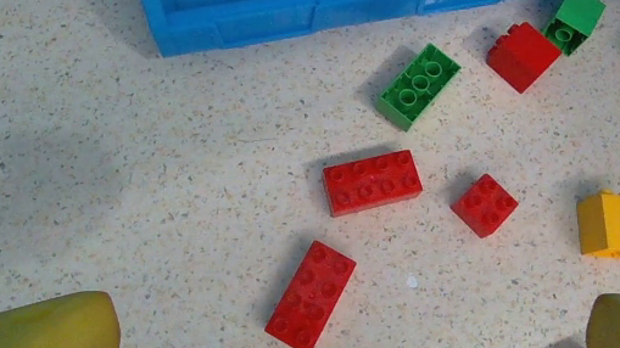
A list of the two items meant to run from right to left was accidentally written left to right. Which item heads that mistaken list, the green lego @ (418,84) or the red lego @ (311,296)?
the red lego
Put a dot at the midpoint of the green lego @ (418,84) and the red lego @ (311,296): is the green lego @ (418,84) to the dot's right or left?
right
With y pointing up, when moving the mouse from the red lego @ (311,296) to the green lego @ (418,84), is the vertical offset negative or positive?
positive
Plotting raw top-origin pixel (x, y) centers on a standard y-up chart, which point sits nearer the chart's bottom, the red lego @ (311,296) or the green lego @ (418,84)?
the green lego
